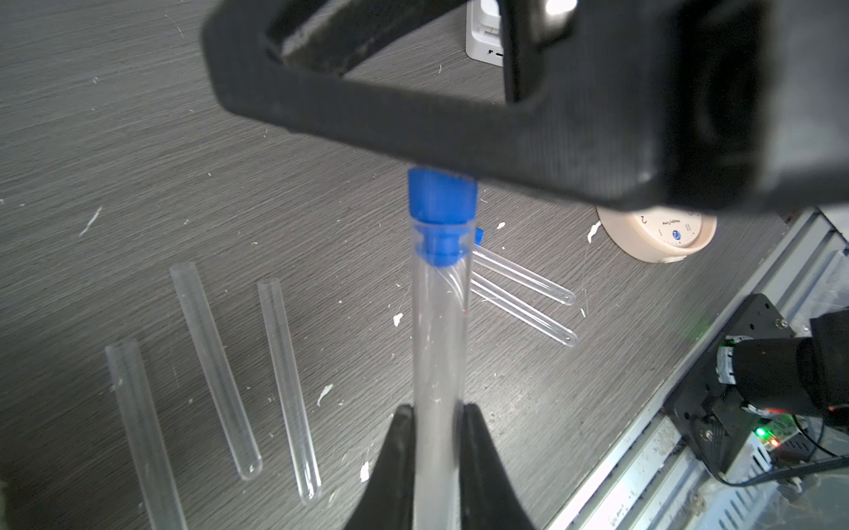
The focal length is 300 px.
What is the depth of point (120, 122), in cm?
24.9
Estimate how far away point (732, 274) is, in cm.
35.9
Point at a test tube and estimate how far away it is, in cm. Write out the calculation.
Position in the image: (184, 273)
Endpoints: (180, 262), (254, 478)
Apparent size = √((254 - 180)² + (478 - 262)²) = 228 px
Real size ≈ 15.7 cm
Distance = focal length × real size / apparent size = 300 × 15.7 / 228 = 20.7 cm
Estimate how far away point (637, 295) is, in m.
0.318
